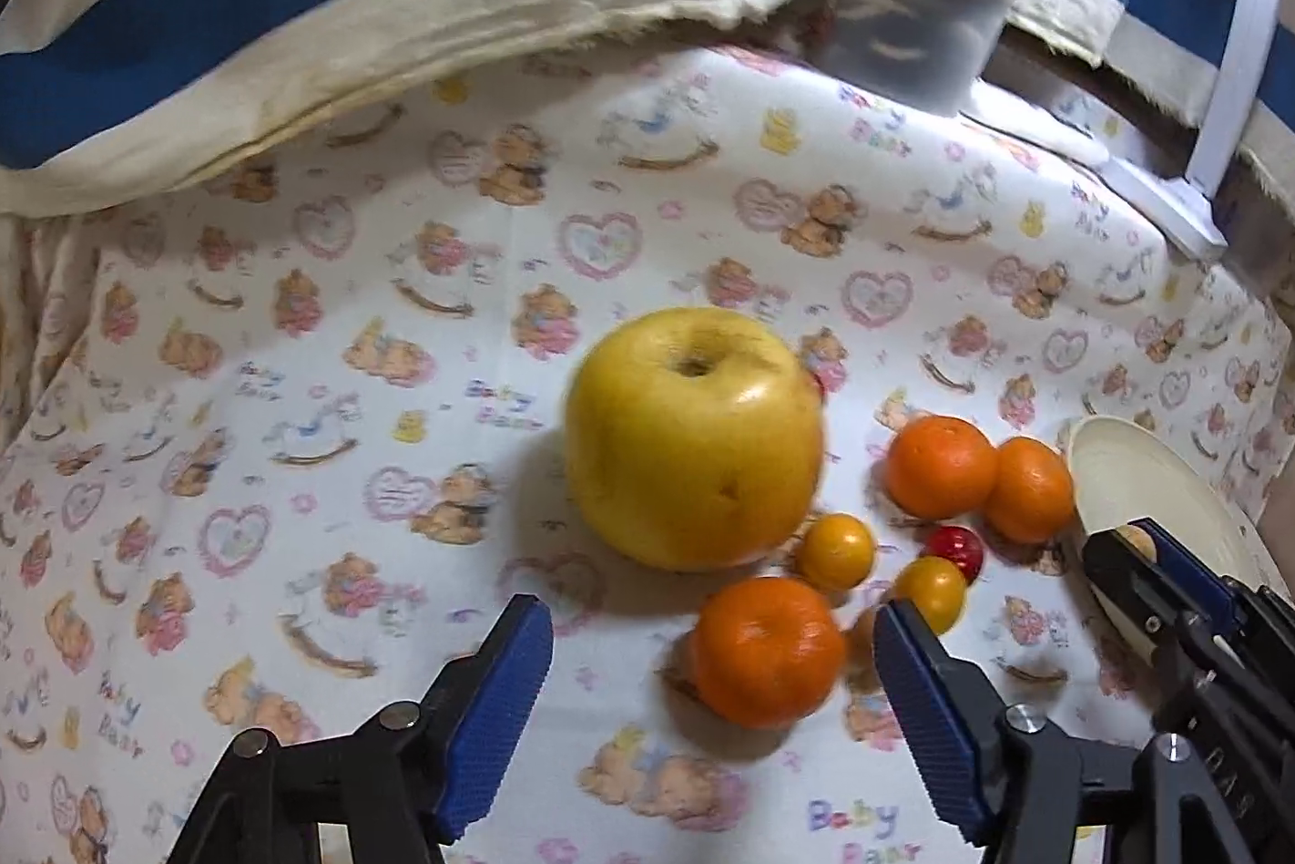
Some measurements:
Query: hey, in this photo is the big yellow apple on the left or right side of the teddy-bear print cloth near (284, 479)?
1) right 2) left
Result: 1
Query: Is the big yellow apple narrow enough to fit in the gripper, which opens to 6.3 inches?
1) Yes 2) No
Result: 1
